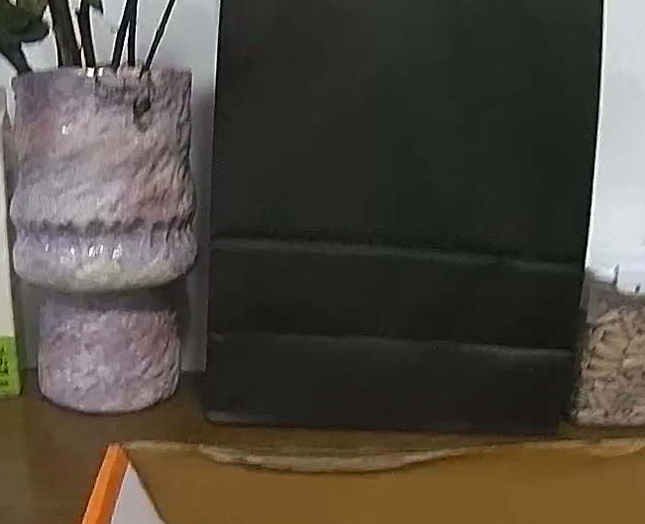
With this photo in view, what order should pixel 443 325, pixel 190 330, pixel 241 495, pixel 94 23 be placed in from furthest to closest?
1. pixel 190 330
2. pixel 443 325
3. pixel 94 23
4. pixel 241 495

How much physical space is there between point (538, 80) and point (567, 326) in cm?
17.0

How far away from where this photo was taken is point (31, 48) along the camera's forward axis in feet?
1.552

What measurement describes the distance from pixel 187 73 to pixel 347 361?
227 millimetres

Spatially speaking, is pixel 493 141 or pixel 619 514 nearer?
pixel 619 514

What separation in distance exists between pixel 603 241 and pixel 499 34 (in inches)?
8.72

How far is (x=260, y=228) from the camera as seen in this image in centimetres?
49.1

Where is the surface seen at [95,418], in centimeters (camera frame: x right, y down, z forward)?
(-16.2, 11.0, 50.4)

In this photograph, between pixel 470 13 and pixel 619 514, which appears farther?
pixel 470 13

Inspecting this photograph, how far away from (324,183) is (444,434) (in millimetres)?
195

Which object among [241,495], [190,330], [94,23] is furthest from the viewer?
[190,330]

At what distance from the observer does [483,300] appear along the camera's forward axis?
0.499 metres

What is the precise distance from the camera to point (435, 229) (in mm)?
492

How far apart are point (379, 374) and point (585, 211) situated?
181mm

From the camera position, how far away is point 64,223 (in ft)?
1.529

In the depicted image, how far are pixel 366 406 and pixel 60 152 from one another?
0.885ft

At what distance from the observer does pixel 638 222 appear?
2.000ft

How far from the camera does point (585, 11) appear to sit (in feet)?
1.485

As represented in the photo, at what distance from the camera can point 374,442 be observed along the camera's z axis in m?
0.497

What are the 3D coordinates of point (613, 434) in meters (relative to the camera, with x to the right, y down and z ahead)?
(0.223, 0.124, 0.522)

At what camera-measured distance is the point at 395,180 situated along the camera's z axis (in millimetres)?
486

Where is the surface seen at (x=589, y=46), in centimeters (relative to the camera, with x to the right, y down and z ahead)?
(17.6, -14.7, 45.7)

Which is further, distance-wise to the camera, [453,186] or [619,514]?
[453,186]
